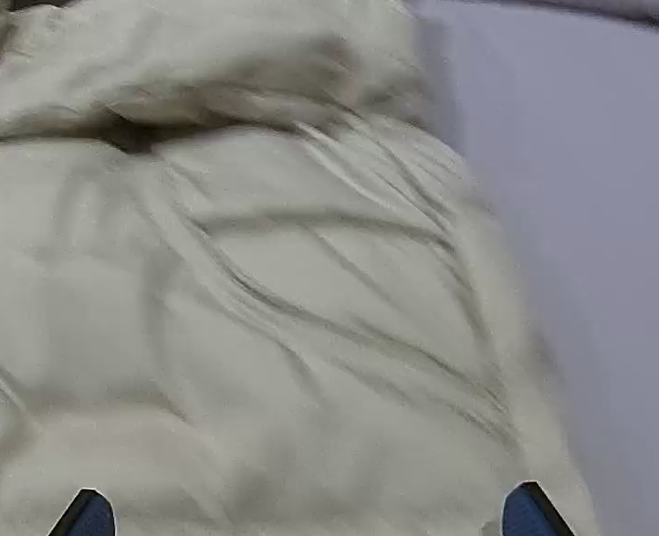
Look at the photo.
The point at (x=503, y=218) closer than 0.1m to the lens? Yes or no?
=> no
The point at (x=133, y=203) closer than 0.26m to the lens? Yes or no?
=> yes
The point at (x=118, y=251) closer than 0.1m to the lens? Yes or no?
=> no
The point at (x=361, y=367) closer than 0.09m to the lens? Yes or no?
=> no
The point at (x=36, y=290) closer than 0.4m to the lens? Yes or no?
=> yes
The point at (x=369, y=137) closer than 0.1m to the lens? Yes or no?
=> no
